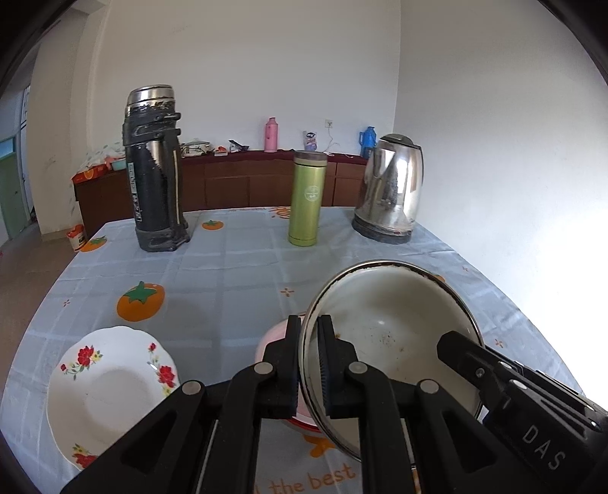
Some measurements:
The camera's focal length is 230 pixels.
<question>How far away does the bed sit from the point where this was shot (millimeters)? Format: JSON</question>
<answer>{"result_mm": null}</answer>
<question>The spot at (389,125) is further than the spot at (486,258) by how much (millimeters)? Format: JSON</question>
<answer>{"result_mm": 931}</answer>
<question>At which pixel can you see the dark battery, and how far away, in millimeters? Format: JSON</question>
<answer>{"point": null, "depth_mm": null}</answer>
<question>At what distance from the camera does the white enamel bowl appear (millimeters)? Format: JSON</question>
<answer>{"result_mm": 139}</answer>
<question>Are the camera and the tablecloth @ (228,274) more than 200 mm apart? Format: JSON</question>
<answer>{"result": true}</answer>
